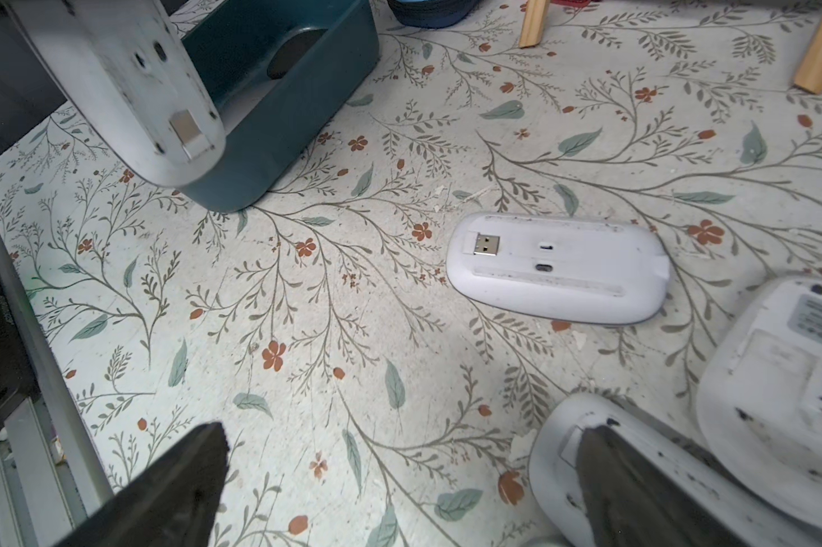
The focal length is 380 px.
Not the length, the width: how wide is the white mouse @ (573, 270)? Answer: 5.2 cm
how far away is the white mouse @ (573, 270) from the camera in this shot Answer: 19.2 cm
